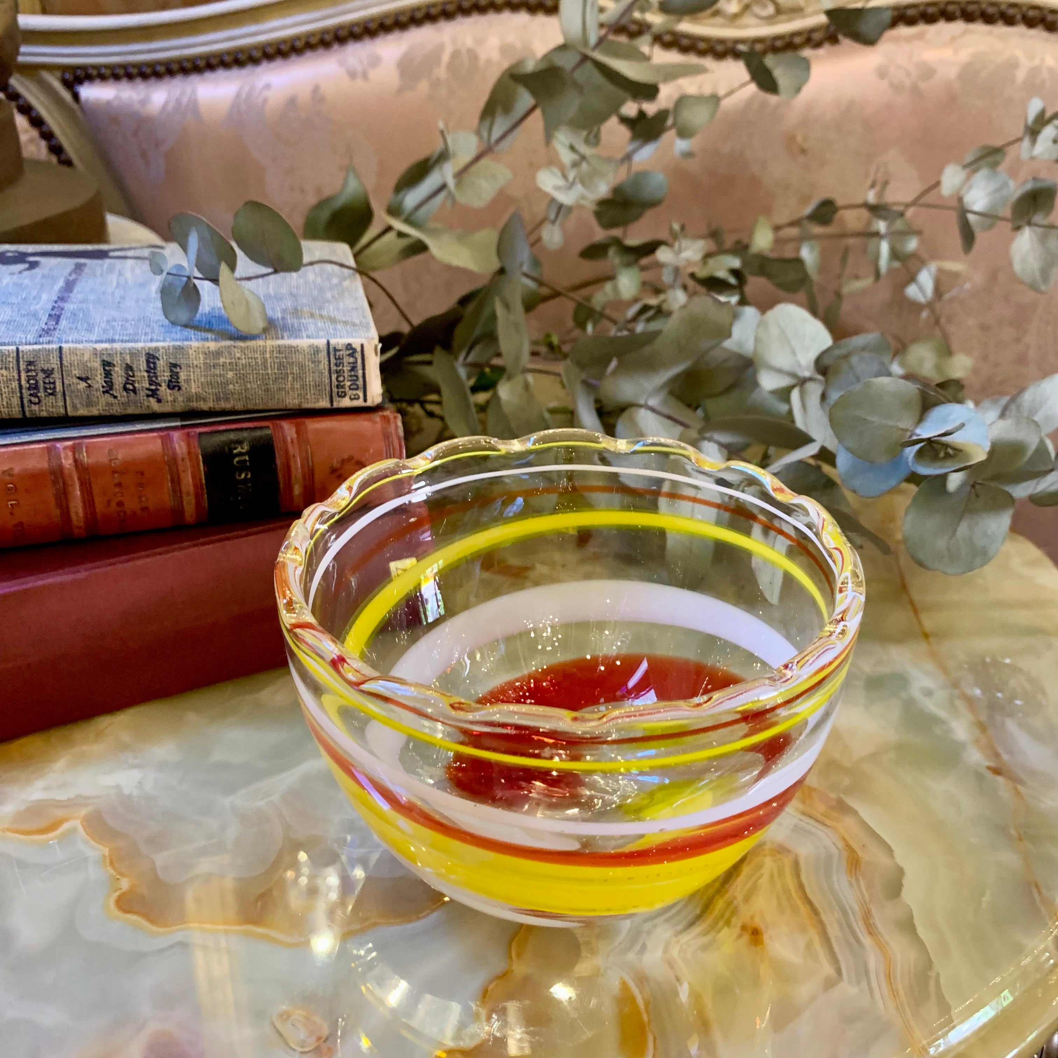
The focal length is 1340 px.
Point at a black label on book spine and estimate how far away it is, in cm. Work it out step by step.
Pixel: (239, 474)
Opposite edges: (233, 430), (247, 521)
Size in pixels = √((247 - 233)² + (521 - 430)²) = 92 px
True size ≈ 2.8 cm
Distance = focal length × true size / size in pixels = 1340 × 2.8 / 92 = 40.8 cm
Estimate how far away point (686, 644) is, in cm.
38.6
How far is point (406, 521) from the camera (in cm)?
38.2
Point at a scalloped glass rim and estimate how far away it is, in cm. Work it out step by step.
Pixel: (550, 716)
Opposite edges: (275, 577), (859, 619)
Size in pixels = √((859 - 275)² + (619 - 577)²) = 586 px
True size ≈ 13.2 cm
Distance = focal length × true size / size in pixels = 1340 × 13.2 / 586 = 30.2 cm
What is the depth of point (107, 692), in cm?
39.4
